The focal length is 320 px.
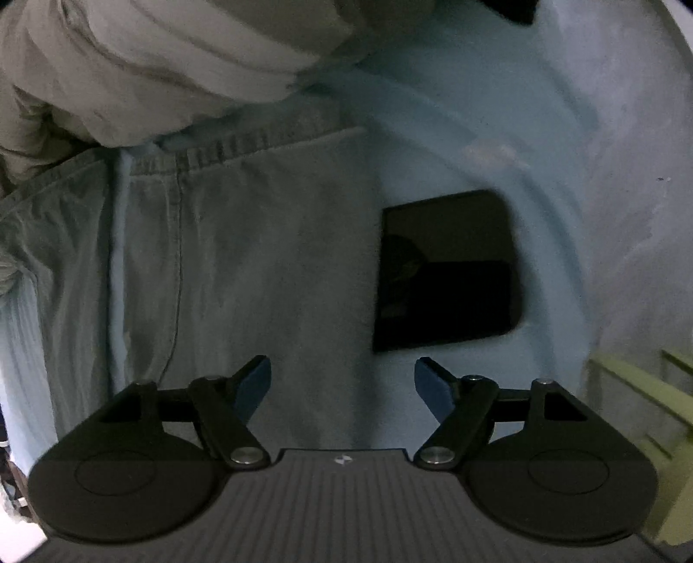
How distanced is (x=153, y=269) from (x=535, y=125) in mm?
320

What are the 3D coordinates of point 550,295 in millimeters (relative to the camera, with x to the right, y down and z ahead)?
(119, 6, 162)

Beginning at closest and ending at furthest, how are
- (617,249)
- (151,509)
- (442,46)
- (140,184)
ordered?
(151,509), (617,249), (442,46), (140,184)

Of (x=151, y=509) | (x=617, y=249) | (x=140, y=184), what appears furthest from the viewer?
(x=140, y=184)

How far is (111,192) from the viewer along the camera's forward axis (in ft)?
0.892

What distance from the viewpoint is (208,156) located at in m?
0.230

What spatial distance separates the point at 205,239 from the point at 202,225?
0.012 m

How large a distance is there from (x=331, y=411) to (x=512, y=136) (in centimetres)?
21.3

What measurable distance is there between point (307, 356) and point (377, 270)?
0.073m

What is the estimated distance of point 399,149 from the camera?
188mm

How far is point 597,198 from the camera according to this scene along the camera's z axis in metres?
0.150

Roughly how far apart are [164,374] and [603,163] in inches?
14.95

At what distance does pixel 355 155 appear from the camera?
19.6 centimetres

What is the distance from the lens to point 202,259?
0.232 m

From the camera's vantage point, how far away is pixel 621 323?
0.479 ft

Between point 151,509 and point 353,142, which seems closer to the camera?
point 151,509

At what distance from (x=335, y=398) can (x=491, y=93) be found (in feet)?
0.746

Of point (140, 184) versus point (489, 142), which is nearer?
point (489, 142)

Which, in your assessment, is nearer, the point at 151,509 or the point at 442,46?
the point at 151,509

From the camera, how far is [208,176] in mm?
230

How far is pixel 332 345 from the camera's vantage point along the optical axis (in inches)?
7.91

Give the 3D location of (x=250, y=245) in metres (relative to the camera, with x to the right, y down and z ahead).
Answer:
(-0.069, -0.027, 0.218)

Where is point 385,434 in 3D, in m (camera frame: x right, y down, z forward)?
(0.024, 0.097, 0.192)
